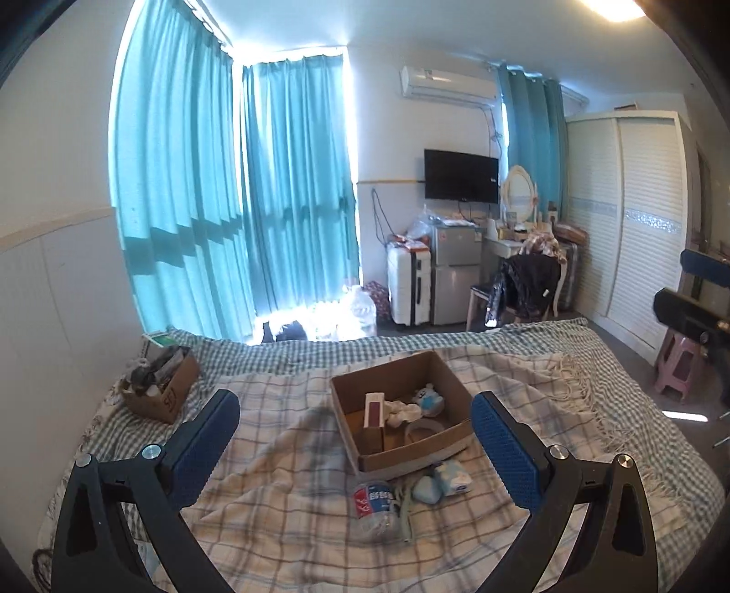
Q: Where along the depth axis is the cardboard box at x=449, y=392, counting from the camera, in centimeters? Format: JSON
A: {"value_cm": 50}
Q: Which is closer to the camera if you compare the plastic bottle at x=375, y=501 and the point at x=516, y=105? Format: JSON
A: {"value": "plastic bottle at x=375, y=501"}
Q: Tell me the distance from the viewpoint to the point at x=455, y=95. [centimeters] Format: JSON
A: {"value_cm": 172}
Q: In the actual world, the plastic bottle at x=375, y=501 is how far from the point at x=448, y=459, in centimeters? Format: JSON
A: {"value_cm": 17}
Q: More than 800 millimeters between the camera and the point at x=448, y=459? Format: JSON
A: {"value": false}
